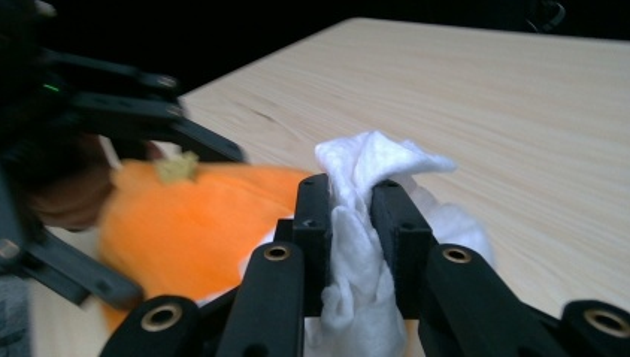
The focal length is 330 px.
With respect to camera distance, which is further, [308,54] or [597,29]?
[597,29]

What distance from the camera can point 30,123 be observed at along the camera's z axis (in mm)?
140

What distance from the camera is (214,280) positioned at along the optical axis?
0.10 m

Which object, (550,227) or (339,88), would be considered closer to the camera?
(550,227)

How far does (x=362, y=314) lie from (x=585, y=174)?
0.24 metres

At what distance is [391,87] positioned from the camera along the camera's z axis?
1.265 feet

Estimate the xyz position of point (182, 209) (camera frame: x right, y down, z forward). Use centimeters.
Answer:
(-4.4, 1.0, 10.8)

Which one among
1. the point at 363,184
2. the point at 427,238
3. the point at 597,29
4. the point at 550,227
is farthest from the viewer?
the point at 597,29

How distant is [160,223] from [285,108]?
0.30m

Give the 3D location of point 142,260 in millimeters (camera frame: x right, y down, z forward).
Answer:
(-60, 28, 112)

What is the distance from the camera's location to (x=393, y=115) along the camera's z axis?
1.104 ft

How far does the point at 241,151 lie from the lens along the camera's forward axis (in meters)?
0.15

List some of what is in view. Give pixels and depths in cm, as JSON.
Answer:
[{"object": "crumpled white tissue", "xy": [365, 245], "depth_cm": 8.3}, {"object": "fruit", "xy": [184, 223], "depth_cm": 10.5}]

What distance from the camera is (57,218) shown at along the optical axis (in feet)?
0.55

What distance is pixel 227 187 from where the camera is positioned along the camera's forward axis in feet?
0.37

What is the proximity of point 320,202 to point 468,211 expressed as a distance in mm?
175

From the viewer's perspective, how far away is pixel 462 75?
0.38 metres

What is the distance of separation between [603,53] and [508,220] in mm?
287
